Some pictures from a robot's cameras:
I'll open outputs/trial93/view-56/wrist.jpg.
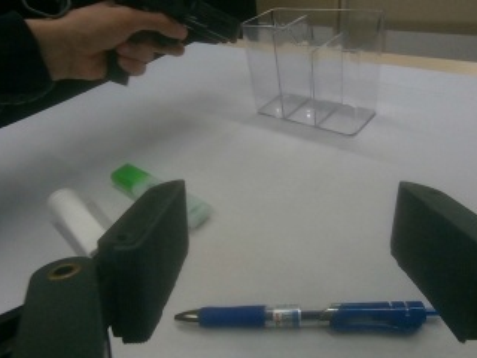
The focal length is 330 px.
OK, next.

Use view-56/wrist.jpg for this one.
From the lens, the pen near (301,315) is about 17.7 cm away.
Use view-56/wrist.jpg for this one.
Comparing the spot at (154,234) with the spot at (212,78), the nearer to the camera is the spot at (154,234).
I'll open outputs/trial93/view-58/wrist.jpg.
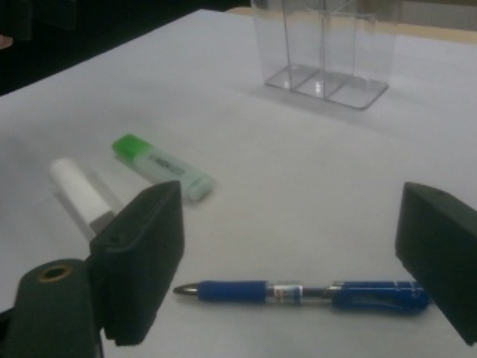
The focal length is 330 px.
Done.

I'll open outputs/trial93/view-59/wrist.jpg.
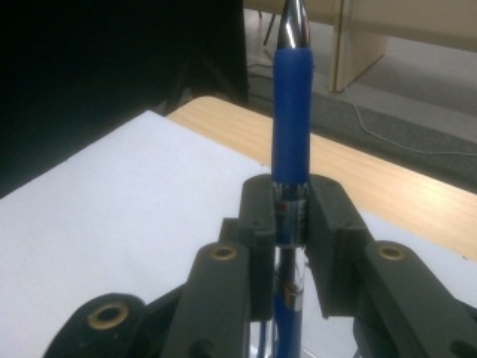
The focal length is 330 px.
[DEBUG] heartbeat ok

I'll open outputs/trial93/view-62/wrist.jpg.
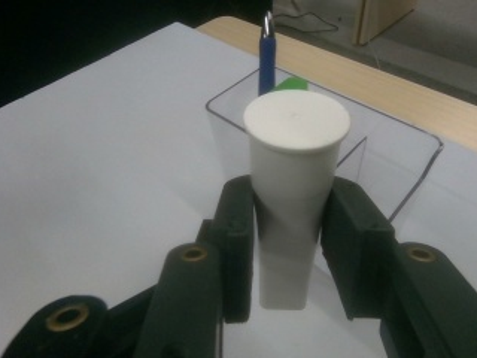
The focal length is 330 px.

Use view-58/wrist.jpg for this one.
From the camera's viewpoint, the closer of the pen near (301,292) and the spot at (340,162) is the pen near (301,292).
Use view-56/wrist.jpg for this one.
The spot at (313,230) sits 23.4 cm from the camera.
